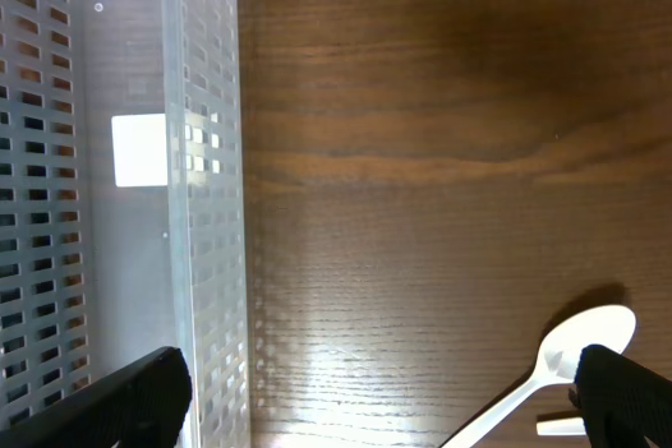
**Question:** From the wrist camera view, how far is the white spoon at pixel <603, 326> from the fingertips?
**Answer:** 199 mm

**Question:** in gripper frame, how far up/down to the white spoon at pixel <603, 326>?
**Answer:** 81 mm down

